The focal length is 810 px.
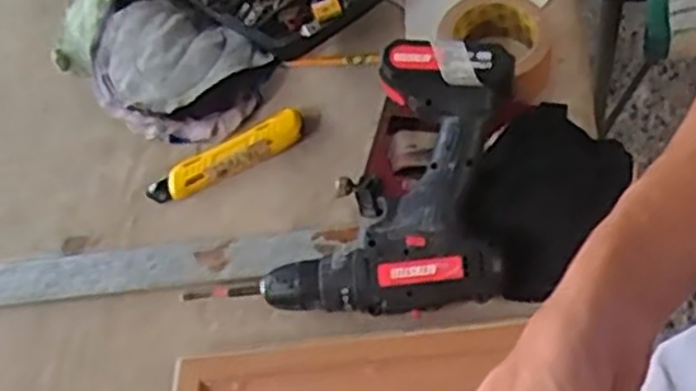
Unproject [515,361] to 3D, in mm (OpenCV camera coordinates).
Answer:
(70, 69, 337)

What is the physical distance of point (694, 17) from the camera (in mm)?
775

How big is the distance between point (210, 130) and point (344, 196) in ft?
0.527

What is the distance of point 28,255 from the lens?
750 mm

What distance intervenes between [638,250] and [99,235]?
1.685 ft

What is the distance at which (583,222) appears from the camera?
2.099 ft

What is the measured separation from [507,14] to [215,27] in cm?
28.9

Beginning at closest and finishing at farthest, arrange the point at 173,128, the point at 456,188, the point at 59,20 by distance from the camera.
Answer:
the point at 456,188
the point at 173,128
the point at 59,20

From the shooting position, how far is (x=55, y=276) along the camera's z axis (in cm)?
71.6

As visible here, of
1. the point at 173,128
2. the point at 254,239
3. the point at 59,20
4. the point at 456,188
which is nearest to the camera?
the point at 456,188

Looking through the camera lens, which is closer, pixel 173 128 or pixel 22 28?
pixel 173 128

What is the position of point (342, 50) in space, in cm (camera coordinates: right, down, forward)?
(-0.5, -14.6, 81.4)

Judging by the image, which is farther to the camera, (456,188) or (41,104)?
(41,104)

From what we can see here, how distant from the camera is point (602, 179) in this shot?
650 millimetres

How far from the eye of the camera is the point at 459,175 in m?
0.636

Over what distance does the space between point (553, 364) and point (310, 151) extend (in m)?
0.464

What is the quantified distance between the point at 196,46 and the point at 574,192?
0.395 m

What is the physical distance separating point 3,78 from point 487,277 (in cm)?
52.0

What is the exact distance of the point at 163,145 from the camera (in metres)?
0.784

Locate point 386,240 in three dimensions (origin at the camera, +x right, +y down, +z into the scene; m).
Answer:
(0.031, 0.034, 0.633)

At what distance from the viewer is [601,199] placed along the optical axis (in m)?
0.645

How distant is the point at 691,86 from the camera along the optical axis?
5.275 ft

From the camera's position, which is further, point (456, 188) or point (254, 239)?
point (254, 239)
